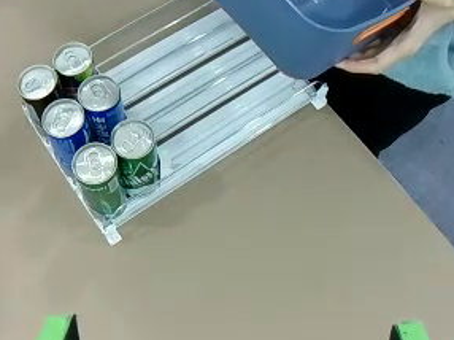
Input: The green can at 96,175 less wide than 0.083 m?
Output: Yes
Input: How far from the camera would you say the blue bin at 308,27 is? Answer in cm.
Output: Approximately 50.0 cm
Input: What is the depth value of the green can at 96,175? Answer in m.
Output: Approximately 0.630 m
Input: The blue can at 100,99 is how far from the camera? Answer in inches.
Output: Approximately 26.3 in
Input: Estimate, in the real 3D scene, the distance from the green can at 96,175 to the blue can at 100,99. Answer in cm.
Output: Approximately 9.8 cm
